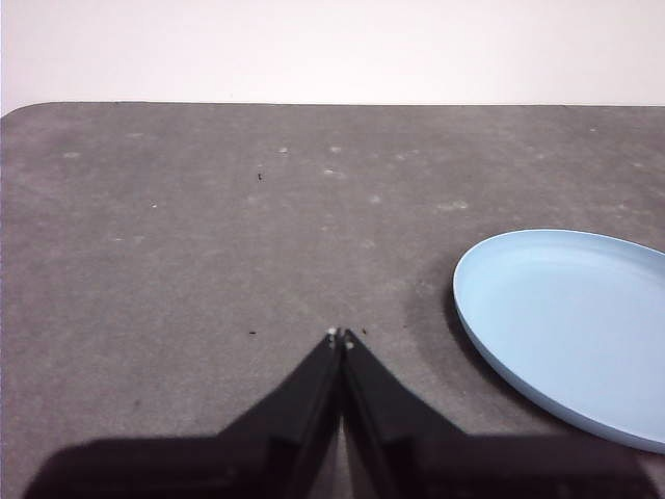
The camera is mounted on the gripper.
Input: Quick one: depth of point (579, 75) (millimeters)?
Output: 813 mm
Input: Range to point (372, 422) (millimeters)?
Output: 82 mm
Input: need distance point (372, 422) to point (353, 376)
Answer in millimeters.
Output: 19 mm
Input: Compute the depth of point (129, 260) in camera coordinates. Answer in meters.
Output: 0.371 m
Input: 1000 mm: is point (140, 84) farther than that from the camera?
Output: No
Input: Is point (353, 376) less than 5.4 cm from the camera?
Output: No
